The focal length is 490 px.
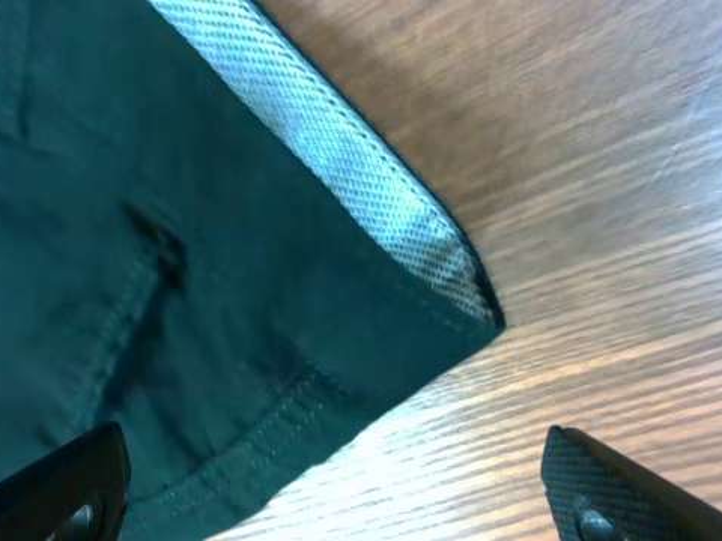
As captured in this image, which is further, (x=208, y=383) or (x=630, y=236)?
(x=208, y=383)

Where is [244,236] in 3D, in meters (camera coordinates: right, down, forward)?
(-0.030, -0.009, 0.123)

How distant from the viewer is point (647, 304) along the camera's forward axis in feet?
0.398

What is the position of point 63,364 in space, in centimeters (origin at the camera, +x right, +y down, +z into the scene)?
(-9.2, 2.9, 14.8)

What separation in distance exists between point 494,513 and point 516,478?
1.8 centimetres

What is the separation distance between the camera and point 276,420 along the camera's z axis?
0.138 m

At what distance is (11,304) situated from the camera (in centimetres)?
14.4

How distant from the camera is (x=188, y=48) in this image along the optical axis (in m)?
0.109

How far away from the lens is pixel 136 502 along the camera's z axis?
0.160 meters

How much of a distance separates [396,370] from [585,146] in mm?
72

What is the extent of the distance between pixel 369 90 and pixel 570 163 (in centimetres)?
4.7

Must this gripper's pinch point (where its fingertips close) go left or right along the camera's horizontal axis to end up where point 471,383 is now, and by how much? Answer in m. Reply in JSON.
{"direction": "right", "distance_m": 0.035}

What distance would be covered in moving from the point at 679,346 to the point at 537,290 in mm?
39

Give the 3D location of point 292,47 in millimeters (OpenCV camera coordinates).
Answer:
(-15, -48, 105)

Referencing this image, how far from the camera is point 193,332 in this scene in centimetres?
13.4

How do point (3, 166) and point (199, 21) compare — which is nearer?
point (199, 21)

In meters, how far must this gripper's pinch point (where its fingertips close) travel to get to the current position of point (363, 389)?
0.040

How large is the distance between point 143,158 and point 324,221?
0.156 feet

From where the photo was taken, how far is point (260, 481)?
0.149 metres

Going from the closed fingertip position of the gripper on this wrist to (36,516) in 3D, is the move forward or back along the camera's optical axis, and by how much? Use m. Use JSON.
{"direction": "back", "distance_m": 0.030}

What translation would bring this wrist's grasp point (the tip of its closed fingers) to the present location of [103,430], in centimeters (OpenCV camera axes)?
(-4.2, -0.6, -1.1)

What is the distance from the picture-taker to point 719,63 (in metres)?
0.097

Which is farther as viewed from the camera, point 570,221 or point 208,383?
point 208,383

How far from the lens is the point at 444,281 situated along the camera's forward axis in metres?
0.122

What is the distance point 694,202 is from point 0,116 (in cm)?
16.6
